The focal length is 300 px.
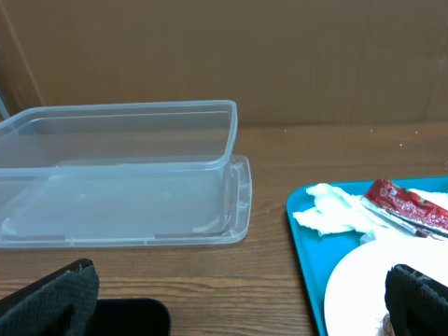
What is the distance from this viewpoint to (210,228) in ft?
1.143

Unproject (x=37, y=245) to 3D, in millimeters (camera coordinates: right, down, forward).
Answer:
(-214, 89, 361)

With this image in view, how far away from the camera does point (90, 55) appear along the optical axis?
0.605 meters

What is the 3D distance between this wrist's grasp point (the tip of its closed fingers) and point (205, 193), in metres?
0.227

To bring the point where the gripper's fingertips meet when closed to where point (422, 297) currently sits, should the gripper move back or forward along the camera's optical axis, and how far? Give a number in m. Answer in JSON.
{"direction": "back", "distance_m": 0.021}

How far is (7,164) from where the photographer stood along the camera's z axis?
419mm

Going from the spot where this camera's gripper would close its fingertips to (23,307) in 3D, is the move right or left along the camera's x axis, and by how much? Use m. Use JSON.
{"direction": "left", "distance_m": 0.048}

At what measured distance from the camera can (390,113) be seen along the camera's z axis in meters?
0.578

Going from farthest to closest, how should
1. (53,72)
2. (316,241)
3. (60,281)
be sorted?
(53,72) > (316,241) > (60,281)

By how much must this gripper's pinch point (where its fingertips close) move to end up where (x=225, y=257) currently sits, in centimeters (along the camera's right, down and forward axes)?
(-0.4, 6.0, 22.6)

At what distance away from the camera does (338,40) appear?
0.523 meters

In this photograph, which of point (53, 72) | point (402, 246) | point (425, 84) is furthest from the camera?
point (53, 72)

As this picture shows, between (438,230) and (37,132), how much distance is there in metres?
0.542

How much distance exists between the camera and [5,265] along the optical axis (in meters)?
0.340

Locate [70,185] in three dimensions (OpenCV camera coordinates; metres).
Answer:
(-0.158, 0.018, 0.323)

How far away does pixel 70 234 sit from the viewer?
0.363 m

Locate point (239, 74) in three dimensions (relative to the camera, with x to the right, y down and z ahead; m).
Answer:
(0.030, -0.179, 0.577)

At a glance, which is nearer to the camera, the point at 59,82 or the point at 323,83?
the point at 323,83

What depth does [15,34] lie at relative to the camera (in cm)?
60.0

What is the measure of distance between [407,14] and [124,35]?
50.2cm

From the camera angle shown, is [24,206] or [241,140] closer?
[24,206]

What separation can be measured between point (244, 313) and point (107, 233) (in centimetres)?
18.5

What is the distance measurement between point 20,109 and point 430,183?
2.588 feet

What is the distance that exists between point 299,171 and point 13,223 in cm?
37.3

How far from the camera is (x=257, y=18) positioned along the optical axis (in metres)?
0.523

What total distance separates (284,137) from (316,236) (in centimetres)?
26.8

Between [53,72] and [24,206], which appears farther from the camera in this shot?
[53,72]
